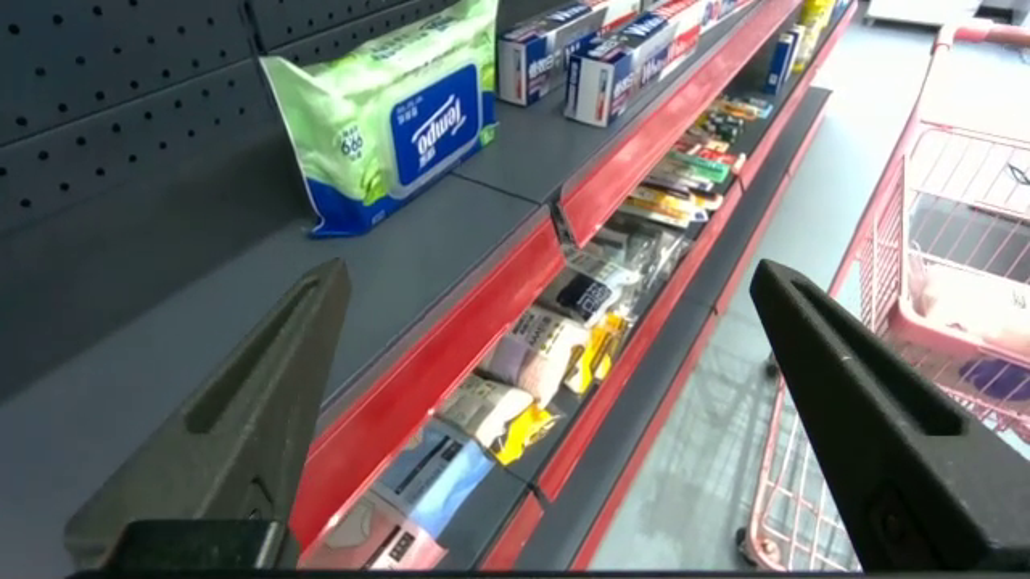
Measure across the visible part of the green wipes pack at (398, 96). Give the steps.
Real span ≈ 10.0 cm
Edge pixels: (381, 37), (425, 187)
Span in pixels = √((425 - 381)² + (187 - 37)²) = 156 px
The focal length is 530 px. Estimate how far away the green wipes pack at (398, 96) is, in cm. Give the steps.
Distance from the camera = focal length × real span / span in pixels = 530 × 10.0 / 156 = 34.0 cm
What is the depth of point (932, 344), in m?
0.583
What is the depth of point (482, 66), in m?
0.403
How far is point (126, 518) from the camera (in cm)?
6.6
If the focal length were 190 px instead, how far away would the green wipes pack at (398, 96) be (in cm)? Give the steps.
Distance from the camera = focal length × real span / span in pixels = 190 × 10.0 / 156 = 12.2 cm
